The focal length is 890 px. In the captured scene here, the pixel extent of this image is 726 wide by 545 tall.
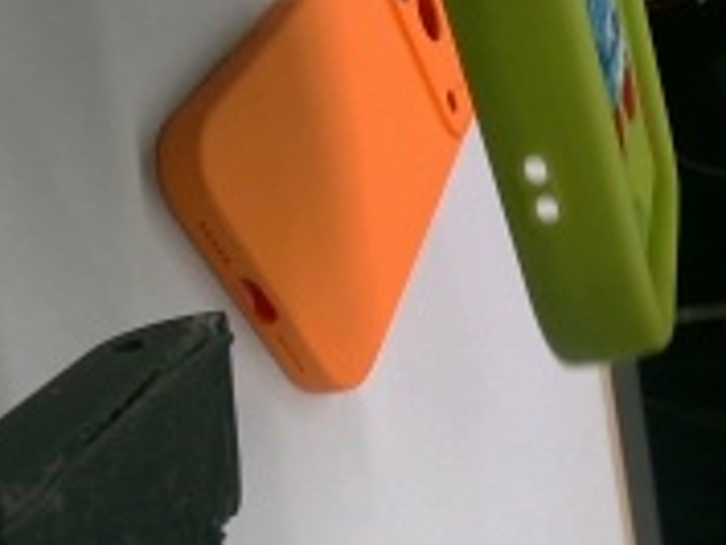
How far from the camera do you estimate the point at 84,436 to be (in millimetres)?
70

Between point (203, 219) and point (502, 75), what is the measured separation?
0.348 ft

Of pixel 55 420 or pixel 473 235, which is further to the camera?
pixel 473 235

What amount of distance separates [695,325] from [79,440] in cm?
179.4

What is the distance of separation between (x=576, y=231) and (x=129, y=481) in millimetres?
50

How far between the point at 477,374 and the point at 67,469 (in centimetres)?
25.7

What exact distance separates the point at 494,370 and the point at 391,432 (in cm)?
8.3

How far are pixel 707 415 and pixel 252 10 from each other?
1.739 meters

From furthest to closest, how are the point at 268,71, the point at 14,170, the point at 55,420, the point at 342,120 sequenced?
the point at 342,120
the point at 268,71
the point at 14,170
the point at 55,420

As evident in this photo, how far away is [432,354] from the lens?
284mm

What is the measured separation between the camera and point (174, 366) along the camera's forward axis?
81 millimetres

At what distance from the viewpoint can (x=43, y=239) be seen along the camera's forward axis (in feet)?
0.534

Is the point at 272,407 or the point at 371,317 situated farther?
the point at 371,317

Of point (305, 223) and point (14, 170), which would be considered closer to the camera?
point (14, 170)

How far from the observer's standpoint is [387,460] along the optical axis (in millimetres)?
252

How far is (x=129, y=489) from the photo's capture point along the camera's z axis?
0.073 m

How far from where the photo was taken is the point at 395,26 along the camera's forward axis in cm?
26.3

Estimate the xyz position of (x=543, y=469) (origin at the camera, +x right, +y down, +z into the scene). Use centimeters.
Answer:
(7.4, 8.1, 36.0)

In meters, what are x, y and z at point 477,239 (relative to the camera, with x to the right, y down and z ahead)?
(0.043, -0.012, 0.331)

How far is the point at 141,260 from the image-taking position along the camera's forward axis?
0.596 feet

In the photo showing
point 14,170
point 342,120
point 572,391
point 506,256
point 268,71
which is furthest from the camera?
point 572,391

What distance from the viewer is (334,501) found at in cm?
22.7

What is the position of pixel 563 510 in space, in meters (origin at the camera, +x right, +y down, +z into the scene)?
(0.086, 0.102, 0.373)
